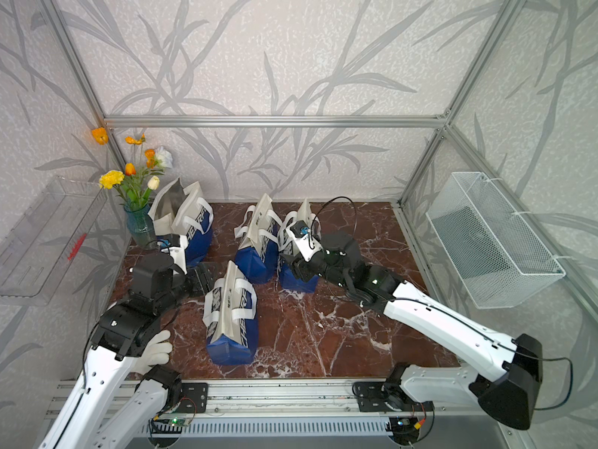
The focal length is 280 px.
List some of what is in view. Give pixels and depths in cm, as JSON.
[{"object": "blue glass vase", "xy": [140, 224], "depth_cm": 98.9}, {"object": "artificial flower bouquet", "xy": [134, 185], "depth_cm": 93.2}, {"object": "red item on shelf", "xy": [76, 248], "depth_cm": 68.4}, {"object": "white wire basket", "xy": [509, 270], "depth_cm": 60.9}]
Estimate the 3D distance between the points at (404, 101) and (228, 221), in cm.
78.0
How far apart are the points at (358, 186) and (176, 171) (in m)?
0.792
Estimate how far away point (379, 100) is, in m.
0.936
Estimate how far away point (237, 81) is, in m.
0.882
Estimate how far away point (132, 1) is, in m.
0.723
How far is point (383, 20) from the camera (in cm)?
76.2
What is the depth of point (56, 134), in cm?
77.0
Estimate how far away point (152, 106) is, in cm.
94.0
